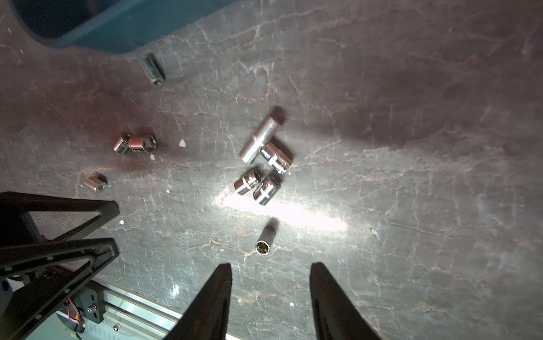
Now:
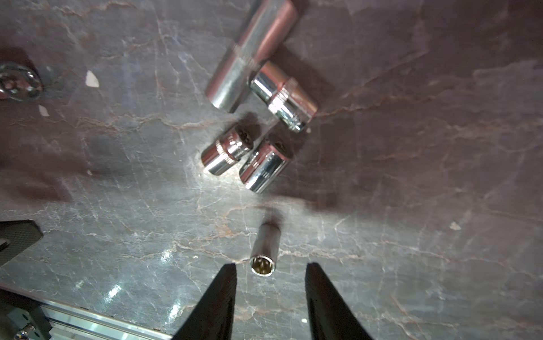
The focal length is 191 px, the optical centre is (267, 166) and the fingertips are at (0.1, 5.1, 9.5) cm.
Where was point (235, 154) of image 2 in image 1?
[251, 184]
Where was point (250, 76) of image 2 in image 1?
[260, 148]
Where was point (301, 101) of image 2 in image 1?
[283, 160]
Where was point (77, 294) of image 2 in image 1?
[134, 279]
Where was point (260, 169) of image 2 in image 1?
[264, 193]
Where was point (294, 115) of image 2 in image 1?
[280, 166]
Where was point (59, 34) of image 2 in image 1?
[172, 122]
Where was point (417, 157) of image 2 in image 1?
[345, 190]
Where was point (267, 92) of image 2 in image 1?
[268, 155]
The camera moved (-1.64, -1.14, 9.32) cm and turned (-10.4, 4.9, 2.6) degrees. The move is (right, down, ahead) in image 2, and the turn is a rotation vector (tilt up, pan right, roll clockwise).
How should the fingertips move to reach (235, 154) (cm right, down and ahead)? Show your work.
Match in image 1: (251, 184)
Lens distortion: small
Without the rotation = (251, 184) rotated by (10.4, -4.9, -2.6) degrees = (234, 150)
Shift in y = 150 - 154 = -4 px, too small to triangulate
Depth ≈ 9.7 cm
Right of the camera = (x - centre x) · depth / focal length = (235 - 267) · 9.7 / 191 = -1.6 cm
Down from the camera = (y - centre y) · depth / focal length = (154 - 166) · 9.7 / 191 = -0.6 cm
From the fingertips = (right, down, depth) - fingertips = (-1.6, -0.6, 9.7) - (0.1, 5.1, 9.5) = (-1.7, -5.7, 0.2) cm
Between the fingers? no
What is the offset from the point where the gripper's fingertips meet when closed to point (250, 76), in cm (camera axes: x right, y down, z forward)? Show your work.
Match in image 1: (260, 148)
Lens distortion: small
Without the rotation = (260, 148) rotated by (10.4, -4.9, -2.6) degrees = (241, 112)
Shift in y = 112 - 76 = 36 px
Pixels from centre = 112 - 166 = -54 px
Depth = (focal length · move down - pixels from centre · move ahead) / shift = (191 · (-1.14) - (-54) · 9.32) / 36 = (-217.74 - (-503.28)) / 36 = 285.54 / 36 = 7.9 cm
Right of the camera ≈ -0.7 cm
Down from the camera ≈ -3.5 cm
From the fingertips = (right, down, depth) - fingertips = (-0.7, -3.5, 7.9) - (0.1, 5.1, 9.5) = (-0.8, -8.6, -1.6) cm
Between the fingers? no
